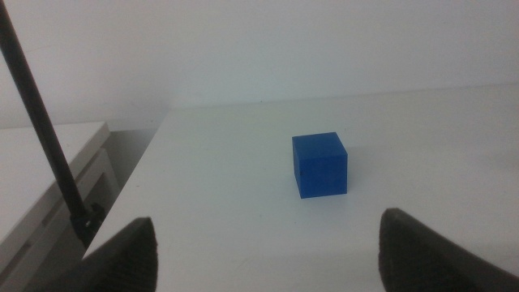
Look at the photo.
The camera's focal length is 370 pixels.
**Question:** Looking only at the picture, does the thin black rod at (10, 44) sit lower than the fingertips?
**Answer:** No.

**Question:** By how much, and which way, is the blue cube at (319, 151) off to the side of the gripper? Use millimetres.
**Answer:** Right 59 millimetres.

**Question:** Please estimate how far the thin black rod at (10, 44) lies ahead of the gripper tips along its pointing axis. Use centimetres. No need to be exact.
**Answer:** 30 centimetres.

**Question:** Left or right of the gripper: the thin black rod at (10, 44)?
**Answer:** Left.

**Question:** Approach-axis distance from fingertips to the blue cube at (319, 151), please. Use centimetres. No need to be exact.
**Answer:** 25 centimetres.

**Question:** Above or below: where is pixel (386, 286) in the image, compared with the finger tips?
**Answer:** Below.

